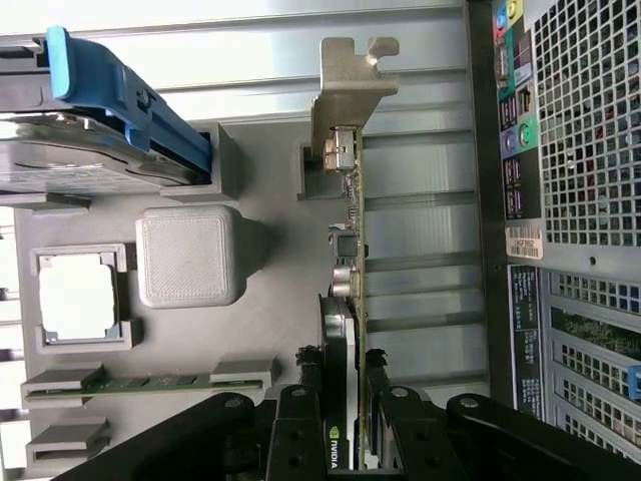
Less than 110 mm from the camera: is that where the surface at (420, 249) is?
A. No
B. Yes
A

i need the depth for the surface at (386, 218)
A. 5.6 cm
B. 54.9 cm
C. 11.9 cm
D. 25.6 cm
D

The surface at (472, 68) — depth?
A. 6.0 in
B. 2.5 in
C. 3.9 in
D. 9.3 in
D

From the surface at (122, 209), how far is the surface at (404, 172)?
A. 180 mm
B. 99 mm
A

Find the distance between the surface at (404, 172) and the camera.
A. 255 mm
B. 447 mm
A

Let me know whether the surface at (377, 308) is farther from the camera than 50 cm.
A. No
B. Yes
A

